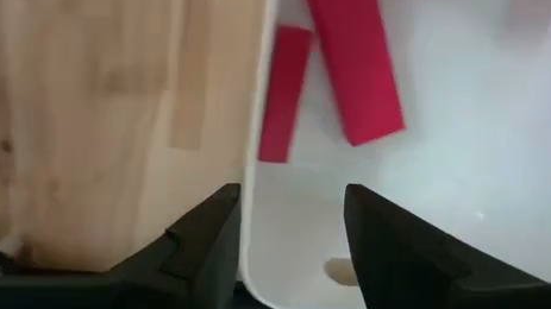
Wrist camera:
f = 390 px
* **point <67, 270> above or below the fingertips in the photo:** below
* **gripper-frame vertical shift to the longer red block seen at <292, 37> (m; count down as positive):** -0.04
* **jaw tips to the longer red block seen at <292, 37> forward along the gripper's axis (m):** 0.10
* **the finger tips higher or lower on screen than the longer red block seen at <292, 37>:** lower
